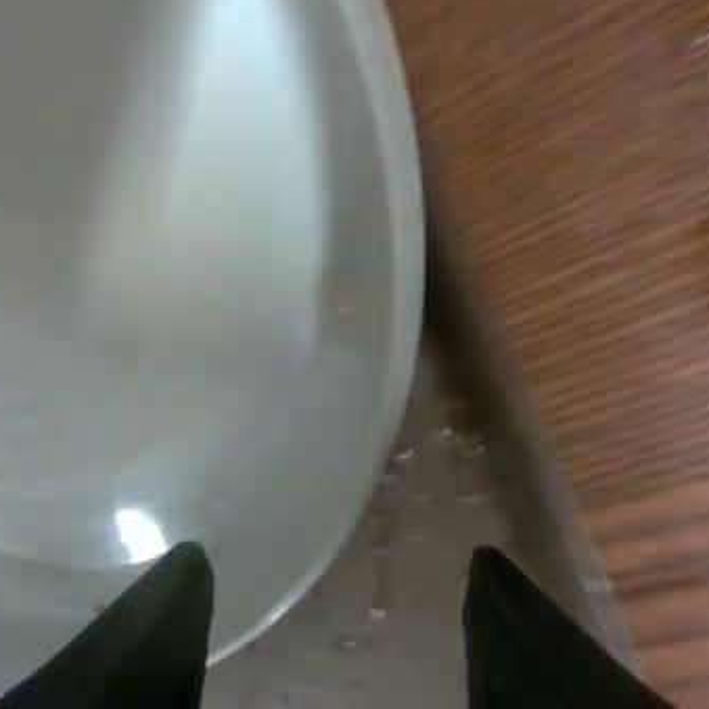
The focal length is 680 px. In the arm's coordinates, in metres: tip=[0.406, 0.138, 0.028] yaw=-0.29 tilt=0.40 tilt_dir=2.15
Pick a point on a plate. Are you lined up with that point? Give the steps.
Plate: pixel (49, 203)
Going straight down, the gripper lands at: (392, 479)
Offset right in the image ≈ -0.064 m
Offset up in the image ≈ 0.052 m
Image right, in the arm's axes = (cos(yaw), sin(yaw)) = (cos(-0.29), sin(-0.29)) = (0.958, -0.286)
Image up, in the arm's axes = (-sin(yaw), cos(yaw)) = (0.286, 0.958)
Move = offset right × image right + offset up × image up = -0.064 × (0.958, -0.286) + 0.052 × (0.286, 0.958) = (-0.046, 0.068) m
New position = tip + move = (0.406, 0.138) + (-0.046, 0.068) = (0.360, 0.206) m
Length of the move = √((-0.046)² + 0.068²) = 0.082 m
Lined up (within 0.02 m)? 0.082 ≥ 0.02, so no
